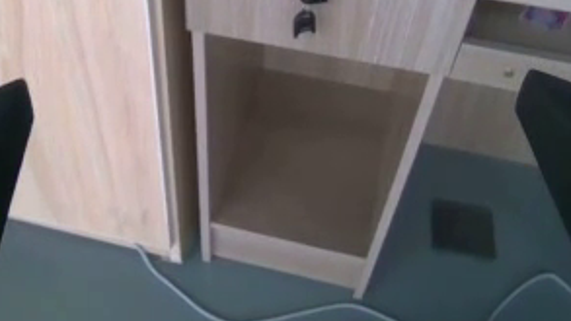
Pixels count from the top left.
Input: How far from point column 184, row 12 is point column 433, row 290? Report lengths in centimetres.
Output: 66.7
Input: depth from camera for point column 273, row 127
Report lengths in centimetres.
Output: 115.0
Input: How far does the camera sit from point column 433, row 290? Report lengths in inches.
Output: 44.6
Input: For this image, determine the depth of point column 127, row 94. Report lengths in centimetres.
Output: 77.3
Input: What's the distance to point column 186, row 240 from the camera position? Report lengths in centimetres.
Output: 105.6
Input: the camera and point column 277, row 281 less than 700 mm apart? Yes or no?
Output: No.
